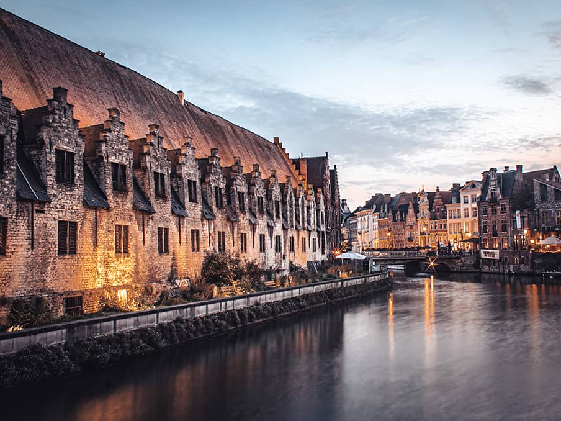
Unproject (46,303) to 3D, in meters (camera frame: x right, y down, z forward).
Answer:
(-8.54, 3.41, 20.09)

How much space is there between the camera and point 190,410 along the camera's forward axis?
15562mm

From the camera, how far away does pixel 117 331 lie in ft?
66.2

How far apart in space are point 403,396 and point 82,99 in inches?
857

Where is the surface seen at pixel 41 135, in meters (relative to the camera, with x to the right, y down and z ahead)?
(-9.14, -2.87, 20.89)

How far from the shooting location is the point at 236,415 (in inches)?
602

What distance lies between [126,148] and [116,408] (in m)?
13.7

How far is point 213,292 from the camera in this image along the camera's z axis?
28928mm

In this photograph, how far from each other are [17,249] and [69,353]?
14.4 ft

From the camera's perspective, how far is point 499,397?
54.9 ft

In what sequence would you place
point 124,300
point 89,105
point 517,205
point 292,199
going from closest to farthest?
point 124,300 < point 89,105 < point 292,199 < point 517,205

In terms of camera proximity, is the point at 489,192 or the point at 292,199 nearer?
the point at 292,199

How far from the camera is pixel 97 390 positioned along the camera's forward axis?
16798mm

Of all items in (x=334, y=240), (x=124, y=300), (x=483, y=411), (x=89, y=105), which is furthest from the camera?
(x=334, y=240)

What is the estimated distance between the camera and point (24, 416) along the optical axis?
571 inches

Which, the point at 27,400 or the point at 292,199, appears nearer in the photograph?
the point at 27,400

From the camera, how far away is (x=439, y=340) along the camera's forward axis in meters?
26.6

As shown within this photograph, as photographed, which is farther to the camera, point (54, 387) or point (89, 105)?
point (89, 105)

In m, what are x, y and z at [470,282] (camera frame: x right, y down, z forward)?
(22.10, 8.40, 61.93)

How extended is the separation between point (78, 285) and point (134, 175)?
23.9 ft

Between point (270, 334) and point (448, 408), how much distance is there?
12494 millimetres

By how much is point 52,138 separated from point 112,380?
31.6 ft

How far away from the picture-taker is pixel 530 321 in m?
31.5
